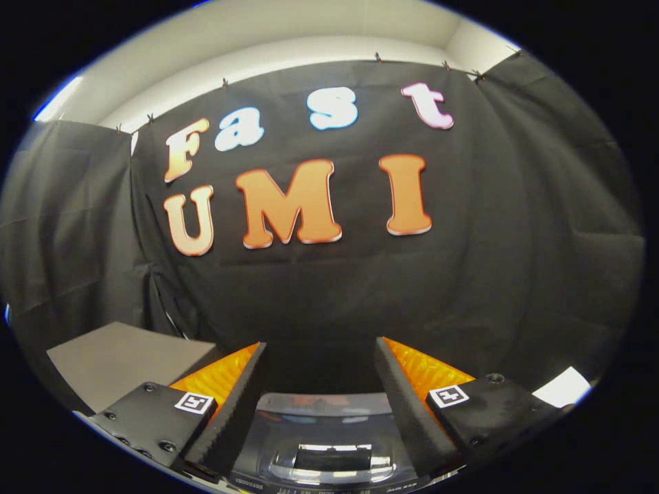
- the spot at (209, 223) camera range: 91 cm
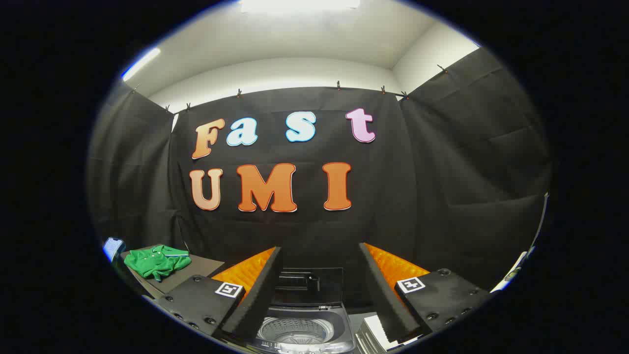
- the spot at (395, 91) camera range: 147 cm
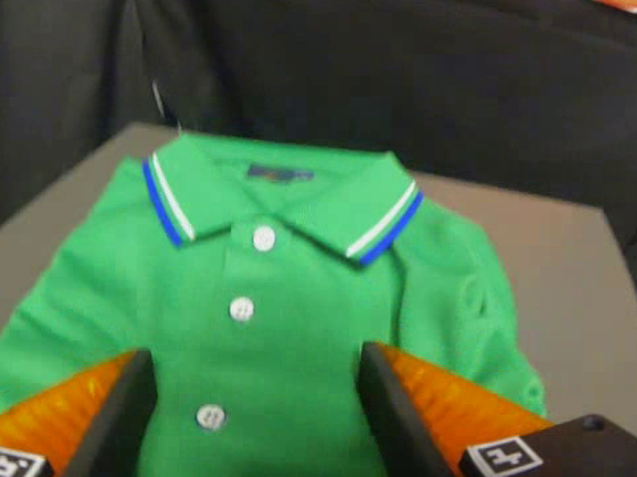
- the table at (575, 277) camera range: 27 cm
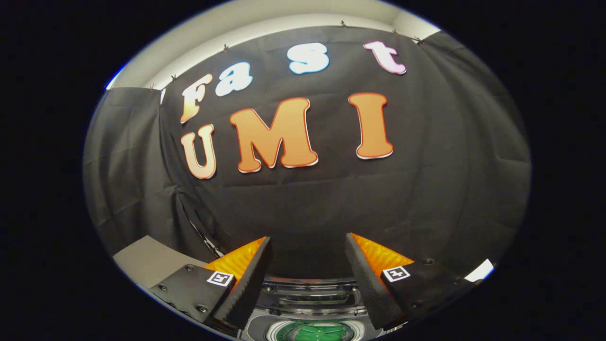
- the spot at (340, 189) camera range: 70 cm
